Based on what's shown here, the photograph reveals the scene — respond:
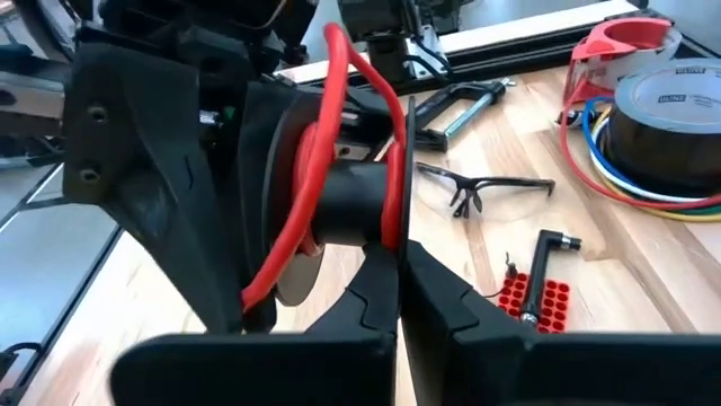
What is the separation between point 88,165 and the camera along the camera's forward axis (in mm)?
111

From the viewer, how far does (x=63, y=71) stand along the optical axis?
114 millimetres

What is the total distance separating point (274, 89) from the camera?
123mm

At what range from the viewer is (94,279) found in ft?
1.34

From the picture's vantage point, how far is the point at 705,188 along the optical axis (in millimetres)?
304

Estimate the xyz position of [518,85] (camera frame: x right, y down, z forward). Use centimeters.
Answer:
(21.9, -15.7, 49.8)

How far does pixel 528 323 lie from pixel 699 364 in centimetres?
23.9

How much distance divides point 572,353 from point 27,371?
1.533 feet

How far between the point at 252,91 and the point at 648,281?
31.4 cm

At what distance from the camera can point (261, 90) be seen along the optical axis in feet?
0.40

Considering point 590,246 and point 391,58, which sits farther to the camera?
point 391,58

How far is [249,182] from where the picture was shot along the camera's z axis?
0.365ft

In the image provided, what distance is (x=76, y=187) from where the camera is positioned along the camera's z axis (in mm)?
114

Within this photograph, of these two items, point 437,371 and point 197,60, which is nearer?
point 437,371

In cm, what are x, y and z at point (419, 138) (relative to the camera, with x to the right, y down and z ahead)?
(7.3, -7.4, 43.8)

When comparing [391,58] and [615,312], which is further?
[391,58]

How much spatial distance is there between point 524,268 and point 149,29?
300 millimetres
